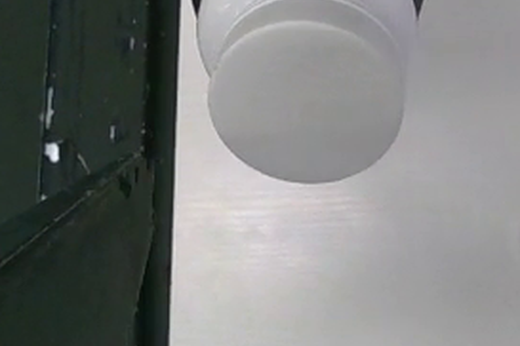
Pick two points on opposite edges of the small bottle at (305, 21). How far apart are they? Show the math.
True size ≈ 4.9 cm
Edge pixels: (199, 21), (416, 21)
Apparent size = 416 − 199 = 217 px
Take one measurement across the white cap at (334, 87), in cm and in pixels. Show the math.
True size ≈ 3.8 cm
Edge pixels: (210, 87), (404, 87)
Apparent size = 404 − 210 = 194 px
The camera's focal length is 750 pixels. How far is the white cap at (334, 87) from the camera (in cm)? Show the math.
Distance from the camera = focal length × true size / apparent size = 750 × 3.8 / 194 = 14.7 cm
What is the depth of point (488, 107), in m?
0.431
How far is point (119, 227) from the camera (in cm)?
13.0
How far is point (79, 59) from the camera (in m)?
0.446
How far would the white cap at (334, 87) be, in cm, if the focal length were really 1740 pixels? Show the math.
Distance from the camera = focal length × true size / apparent size = 1740 × 3.8 / 194 = 34.1 cm
